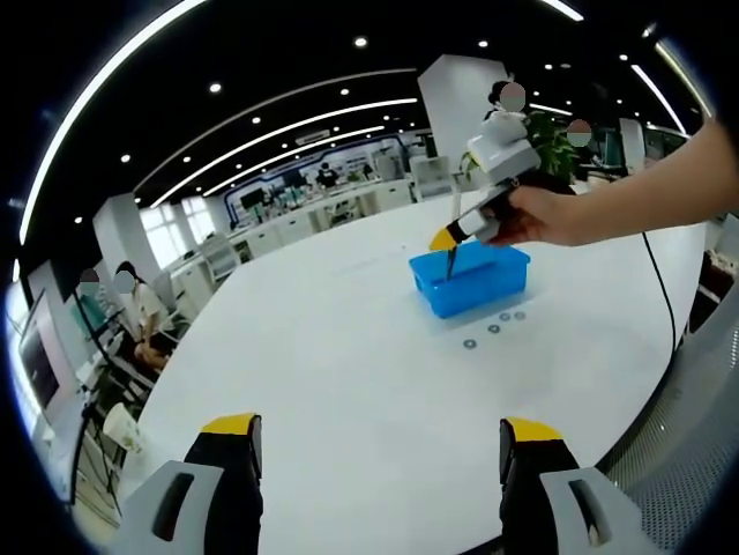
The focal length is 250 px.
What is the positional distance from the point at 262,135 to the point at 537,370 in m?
5.192

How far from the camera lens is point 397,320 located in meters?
0.359

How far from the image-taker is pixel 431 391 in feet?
0.782

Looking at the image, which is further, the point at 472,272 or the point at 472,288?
the point at 472,272

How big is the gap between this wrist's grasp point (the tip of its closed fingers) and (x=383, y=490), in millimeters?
106

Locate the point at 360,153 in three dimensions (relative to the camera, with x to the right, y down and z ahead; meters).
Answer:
(-0.523, -3.338, 4.766)

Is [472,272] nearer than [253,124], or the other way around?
[472,272]

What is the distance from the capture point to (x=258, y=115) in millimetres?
2729

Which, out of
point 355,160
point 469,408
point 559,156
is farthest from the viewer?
point 355,160

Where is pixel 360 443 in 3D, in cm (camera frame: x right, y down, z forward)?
(-2.2, 13.4, 20.4)

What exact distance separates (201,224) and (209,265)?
137.77 inches

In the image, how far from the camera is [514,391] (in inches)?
8.10

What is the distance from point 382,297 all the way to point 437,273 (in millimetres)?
104

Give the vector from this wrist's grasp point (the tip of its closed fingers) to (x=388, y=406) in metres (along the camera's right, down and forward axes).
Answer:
(0.001, 0.049, 0.120)

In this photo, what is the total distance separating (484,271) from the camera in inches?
16.45

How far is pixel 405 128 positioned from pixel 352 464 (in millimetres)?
6293

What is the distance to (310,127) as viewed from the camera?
4.064 m

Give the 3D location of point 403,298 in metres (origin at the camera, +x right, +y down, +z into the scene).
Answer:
(0.033, -0.004, 0.407)

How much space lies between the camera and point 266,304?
0.539m

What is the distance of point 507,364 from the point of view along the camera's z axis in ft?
0.776

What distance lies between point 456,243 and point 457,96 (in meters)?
3.342

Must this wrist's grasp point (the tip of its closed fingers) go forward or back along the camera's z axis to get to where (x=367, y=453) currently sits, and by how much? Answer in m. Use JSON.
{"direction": "forward", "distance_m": 0.077}

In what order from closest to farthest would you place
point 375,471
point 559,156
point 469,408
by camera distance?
point 375,471, point 469,408, point 559,156

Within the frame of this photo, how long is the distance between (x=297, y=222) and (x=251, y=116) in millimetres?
2482

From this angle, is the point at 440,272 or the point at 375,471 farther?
the point at 440,272

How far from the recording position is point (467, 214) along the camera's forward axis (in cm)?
25.0

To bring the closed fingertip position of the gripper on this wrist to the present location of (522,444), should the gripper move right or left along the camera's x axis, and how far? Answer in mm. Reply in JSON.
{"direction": "right", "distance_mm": 51}
